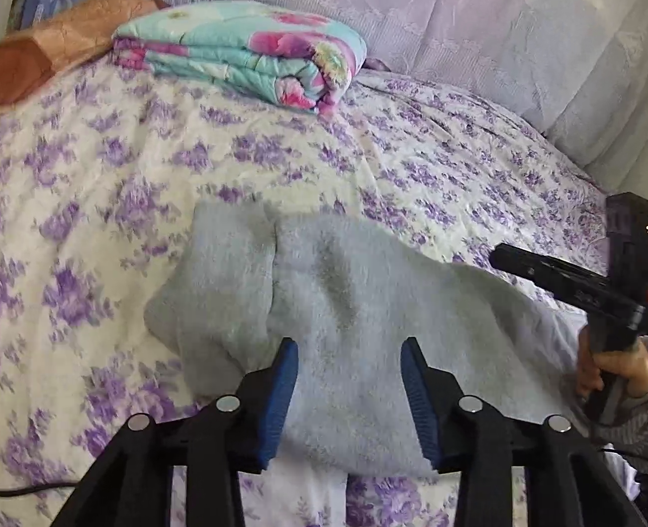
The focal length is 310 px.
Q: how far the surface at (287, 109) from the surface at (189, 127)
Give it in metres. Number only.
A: 0.171
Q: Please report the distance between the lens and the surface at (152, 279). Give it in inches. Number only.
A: 6.9
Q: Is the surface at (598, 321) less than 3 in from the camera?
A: no
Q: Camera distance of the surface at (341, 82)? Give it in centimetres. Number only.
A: 40.6
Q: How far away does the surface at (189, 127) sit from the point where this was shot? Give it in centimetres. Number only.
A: 29.6
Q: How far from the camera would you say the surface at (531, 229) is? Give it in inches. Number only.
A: 20.5
